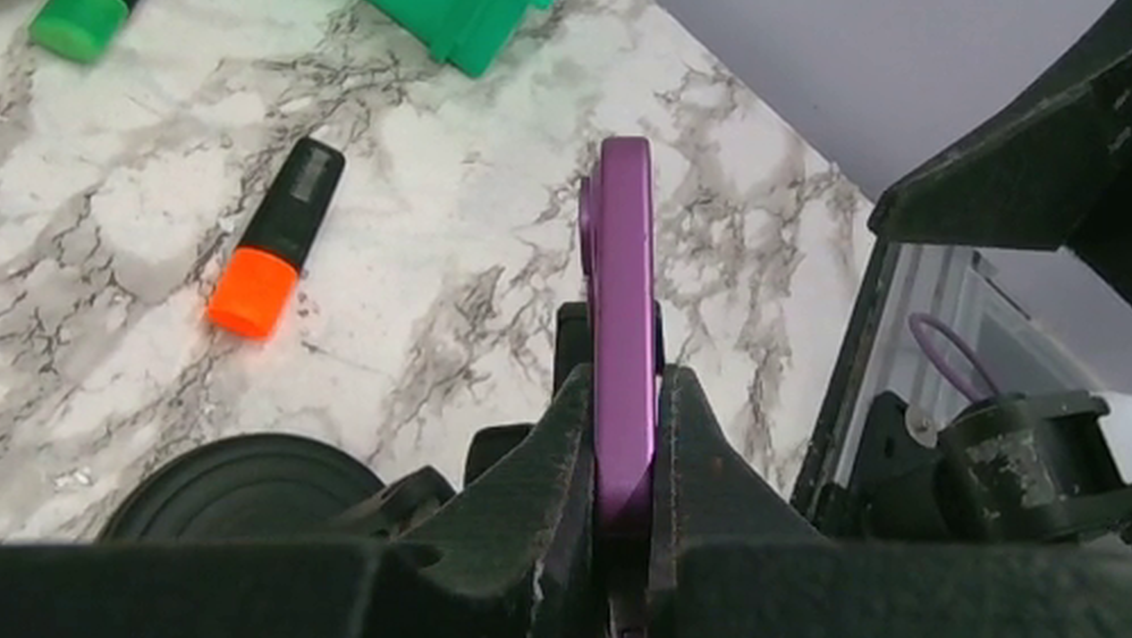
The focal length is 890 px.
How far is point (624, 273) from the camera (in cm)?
12.2
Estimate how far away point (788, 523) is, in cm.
8.3
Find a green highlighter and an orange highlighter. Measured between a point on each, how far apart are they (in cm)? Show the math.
Green highlighter: at (78, 23), depth ≈ 37.0 cm
Orange highlighter: at (255, 287), depth ≈ 36.3 cm
Difference in the image plane ≈ 13.6 cm
Depth difference = 37.0 - 36.3 = 0.7 cm
Total distance = sqrt(difference in the image plane^2 + depth difference^2) = sqrt(13.6^2 + 0.7^2) = 13.6 cm
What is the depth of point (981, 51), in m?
0.644
